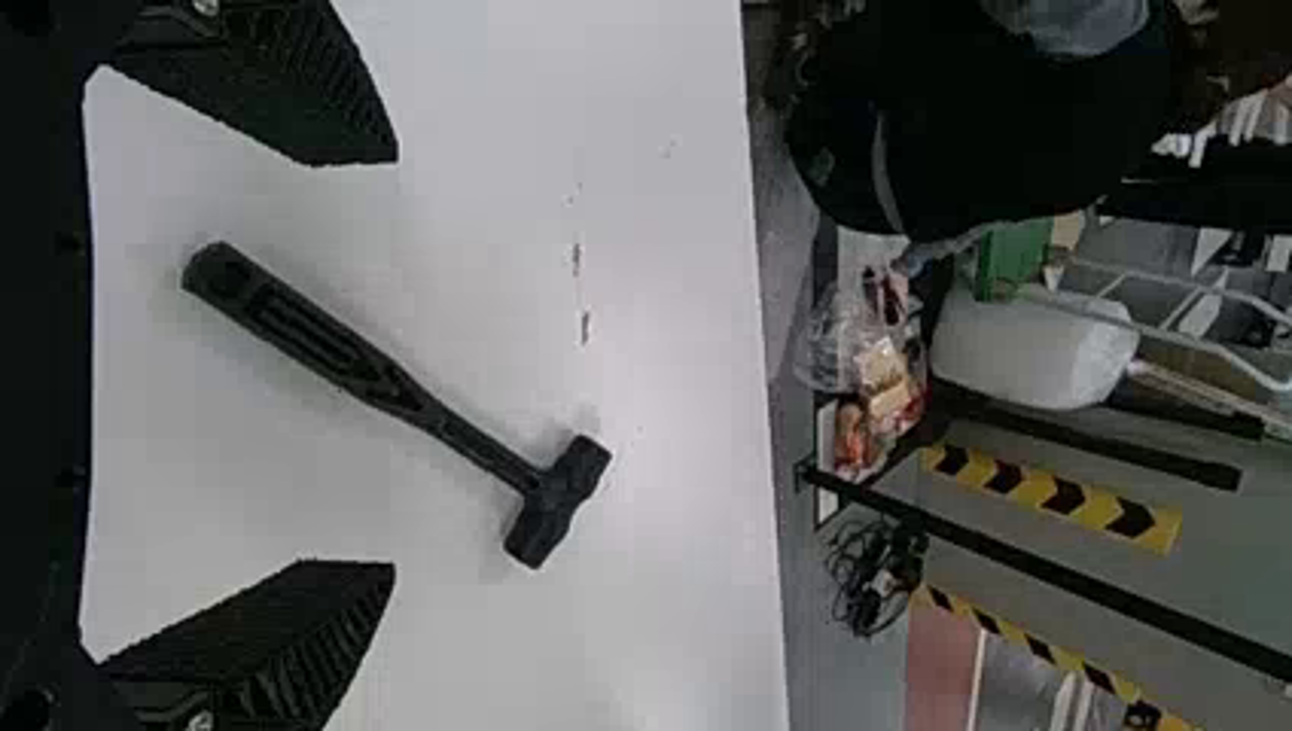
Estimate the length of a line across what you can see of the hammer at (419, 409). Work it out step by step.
True span ≈ 20.1 cm
Opposite edges: (192, 258), (575, 513)
Apparent span = √((575 − 192)² + (513 − 258)²) = 460 px
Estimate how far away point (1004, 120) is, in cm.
108.4
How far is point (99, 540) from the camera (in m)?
0.224
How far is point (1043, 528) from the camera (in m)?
2.221
